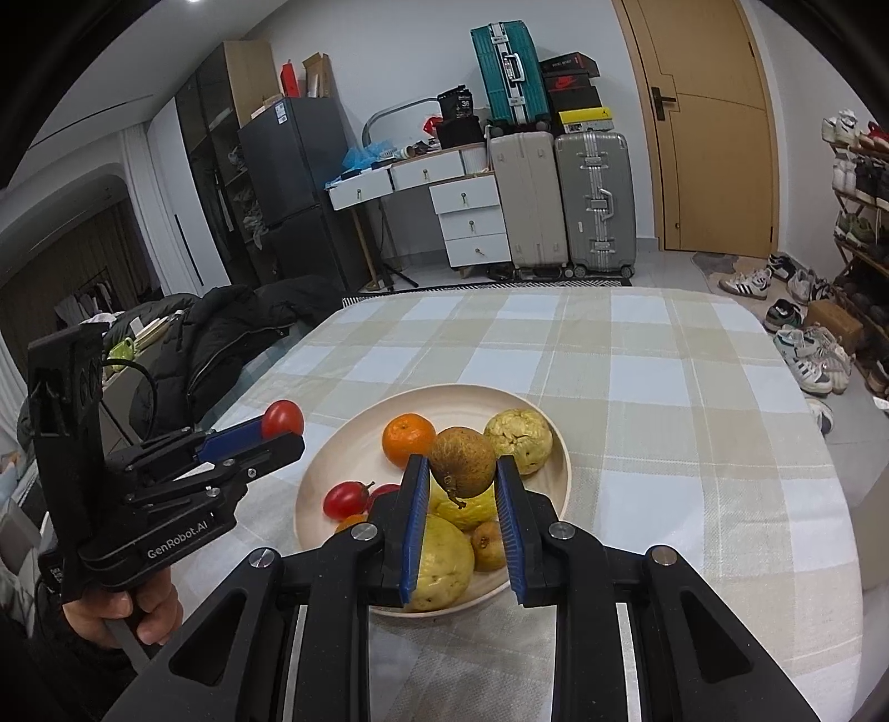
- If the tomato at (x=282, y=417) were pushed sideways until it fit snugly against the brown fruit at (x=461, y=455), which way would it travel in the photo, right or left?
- Right
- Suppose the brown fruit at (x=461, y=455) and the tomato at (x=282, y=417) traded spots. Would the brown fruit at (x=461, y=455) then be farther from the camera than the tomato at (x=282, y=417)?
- Yes
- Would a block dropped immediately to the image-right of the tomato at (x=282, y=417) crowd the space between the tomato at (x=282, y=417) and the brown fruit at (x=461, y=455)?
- Yes
